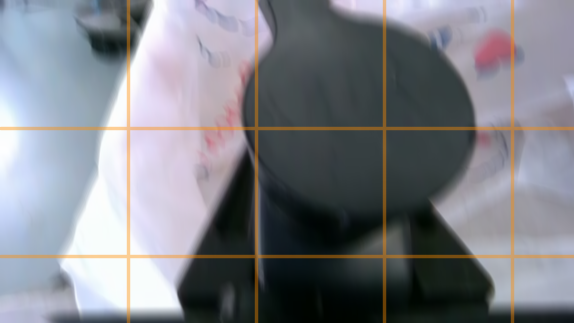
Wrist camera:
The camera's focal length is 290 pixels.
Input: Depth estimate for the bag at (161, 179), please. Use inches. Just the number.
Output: 5.6
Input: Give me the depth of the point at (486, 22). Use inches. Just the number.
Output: 7.3
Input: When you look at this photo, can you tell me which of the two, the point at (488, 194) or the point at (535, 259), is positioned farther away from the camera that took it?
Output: point at (488, 194)
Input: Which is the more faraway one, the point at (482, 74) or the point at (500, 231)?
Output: point at (482, 74)
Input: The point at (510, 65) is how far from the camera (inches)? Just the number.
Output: 8.1
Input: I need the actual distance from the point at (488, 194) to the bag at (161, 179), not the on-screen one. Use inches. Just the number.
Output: 8.0
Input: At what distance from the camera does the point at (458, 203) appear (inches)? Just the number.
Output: 7.5
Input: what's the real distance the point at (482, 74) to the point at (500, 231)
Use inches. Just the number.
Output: 4.4
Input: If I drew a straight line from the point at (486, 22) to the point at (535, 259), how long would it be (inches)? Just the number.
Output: 5.7
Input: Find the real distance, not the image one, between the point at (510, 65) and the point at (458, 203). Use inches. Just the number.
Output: 4.1
